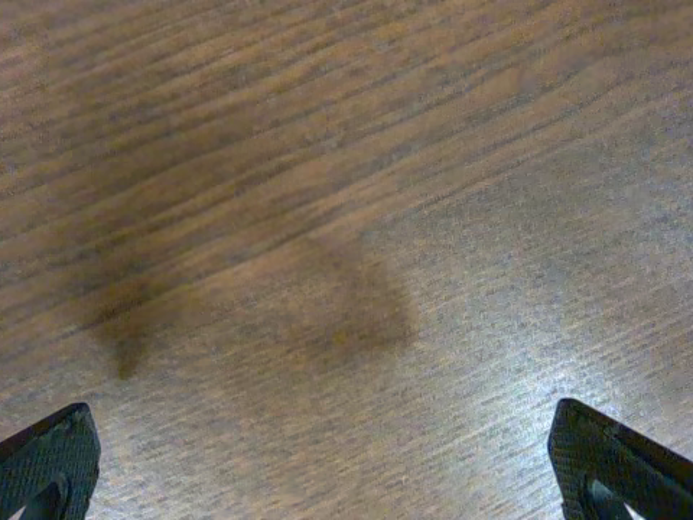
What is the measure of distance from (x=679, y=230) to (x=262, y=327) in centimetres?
11.7

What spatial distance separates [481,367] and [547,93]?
0.073m

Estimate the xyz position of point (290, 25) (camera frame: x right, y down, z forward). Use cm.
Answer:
(-1.3, -5.4, 10.7)

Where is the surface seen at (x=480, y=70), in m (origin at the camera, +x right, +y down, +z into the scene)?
(0.033, -0.047, 0.117)

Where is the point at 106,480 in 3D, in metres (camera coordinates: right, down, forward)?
(-0.059, 0.054, 0.112)

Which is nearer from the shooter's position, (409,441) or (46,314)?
(46,314)

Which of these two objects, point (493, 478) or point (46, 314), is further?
point (493, 478)

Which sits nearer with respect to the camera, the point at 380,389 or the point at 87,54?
the point at 87,54

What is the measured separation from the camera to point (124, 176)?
0.104m

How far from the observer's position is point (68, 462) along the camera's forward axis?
0.271ft

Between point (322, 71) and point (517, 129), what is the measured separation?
0.169 ft

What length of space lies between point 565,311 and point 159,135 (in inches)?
4.45

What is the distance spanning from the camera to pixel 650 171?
12.9cm

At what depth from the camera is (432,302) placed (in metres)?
0.122

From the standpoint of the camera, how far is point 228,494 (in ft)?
0.388

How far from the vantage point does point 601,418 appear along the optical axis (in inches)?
3.29

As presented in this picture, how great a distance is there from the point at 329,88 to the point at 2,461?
0.095 metres

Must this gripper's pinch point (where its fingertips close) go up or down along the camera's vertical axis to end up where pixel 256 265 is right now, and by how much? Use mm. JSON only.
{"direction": "up", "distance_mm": 33}

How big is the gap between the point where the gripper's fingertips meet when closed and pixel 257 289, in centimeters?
3.6

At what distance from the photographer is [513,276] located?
0.125 meters

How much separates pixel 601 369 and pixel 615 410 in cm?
1.4

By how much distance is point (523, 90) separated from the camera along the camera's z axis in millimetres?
120

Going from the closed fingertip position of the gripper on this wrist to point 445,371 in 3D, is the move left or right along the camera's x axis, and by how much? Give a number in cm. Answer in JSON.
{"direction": "right", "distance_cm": 3.1}

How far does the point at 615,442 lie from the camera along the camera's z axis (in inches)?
3.00

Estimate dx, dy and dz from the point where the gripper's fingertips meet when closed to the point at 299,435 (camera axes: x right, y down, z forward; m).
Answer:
(-0.007, 0.011, 0.025)
